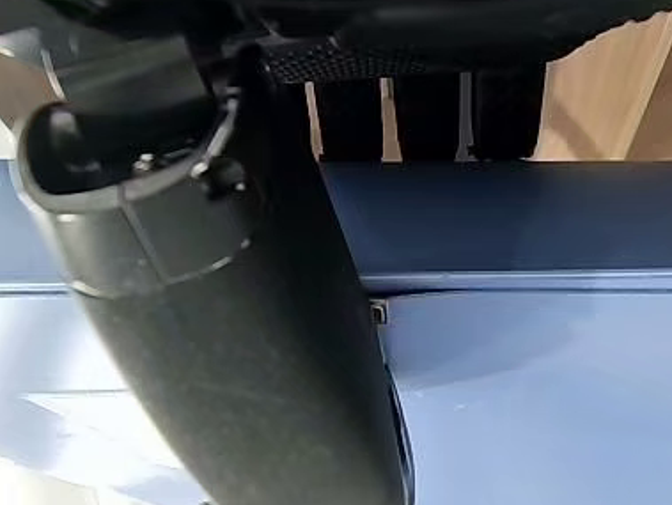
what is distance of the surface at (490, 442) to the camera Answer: 12.5 cm
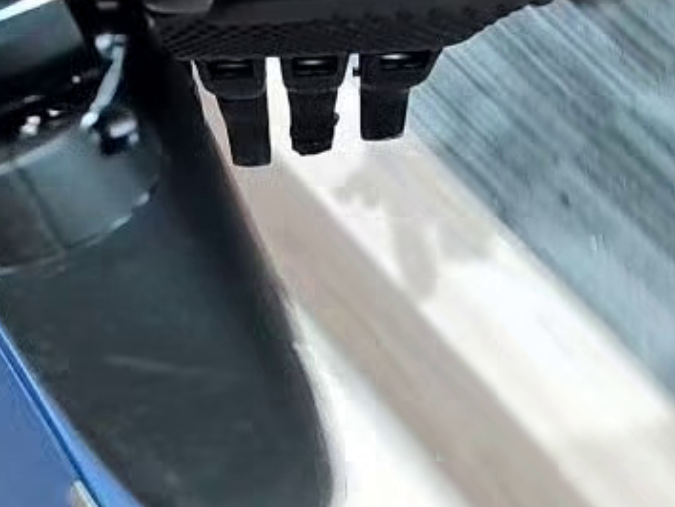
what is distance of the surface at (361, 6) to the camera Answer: 5.9 cm
